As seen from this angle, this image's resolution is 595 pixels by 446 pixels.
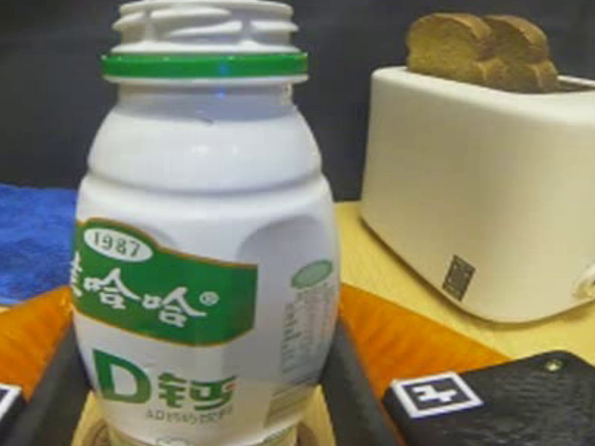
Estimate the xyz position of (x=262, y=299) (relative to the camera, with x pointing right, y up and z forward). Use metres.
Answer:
(-0.006, -0.017, 0.091)

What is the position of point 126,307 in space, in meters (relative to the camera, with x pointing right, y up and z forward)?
(-0.032, -0.020, 0.088)

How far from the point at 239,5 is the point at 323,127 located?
14.09 inches

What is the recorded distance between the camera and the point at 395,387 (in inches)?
3.44

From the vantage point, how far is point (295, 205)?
0.291ft

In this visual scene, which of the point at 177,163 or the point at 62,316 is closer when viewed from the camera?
the point at 177,163

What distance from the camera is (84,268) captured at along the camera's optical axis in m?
0.090

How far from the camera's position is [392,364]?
0.104 meters

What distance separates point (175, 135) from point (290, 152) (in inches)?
0.87

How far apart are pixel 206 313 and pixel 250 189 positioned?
0.028 metres

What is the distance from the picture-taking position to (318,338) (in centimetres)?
11.0

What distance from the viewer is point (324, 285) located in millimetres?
103

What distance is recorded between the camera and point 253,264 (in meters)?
0.086

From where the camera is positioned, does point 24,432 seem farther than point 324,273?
No

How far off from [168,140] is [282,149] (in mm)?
22

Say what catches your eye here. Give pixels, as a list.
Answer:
- white plastic water bottle (205, 234)
- white toaster (521, 188)

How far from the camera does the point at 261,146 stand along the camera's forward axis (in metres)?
0.085

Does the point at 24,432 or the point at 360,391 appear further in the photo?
the point at 360,391
